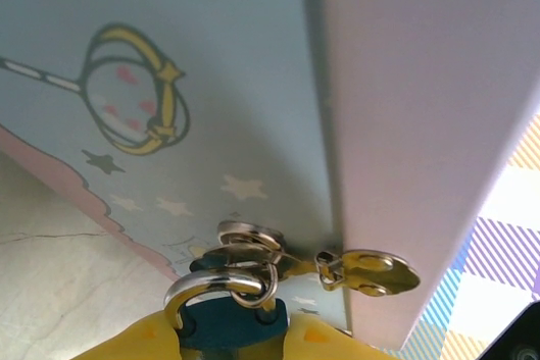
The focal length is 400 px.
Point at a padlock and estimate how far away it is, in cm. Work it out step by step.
Location: (231, 341)
Edges: (176, 331), (287, 323)
Size in the image = sqrt((287 - 176)^2 + (331 - 323)^2) = 111 px
True size ≈ 2.3 cm
Distance = focal length * true size / size in the image = 400 * 2.3 / 111 = 8.3 cm
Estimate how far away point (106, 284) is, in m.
0.140
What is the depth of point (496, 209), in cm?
59.9
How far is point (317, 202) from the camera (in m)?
0.066
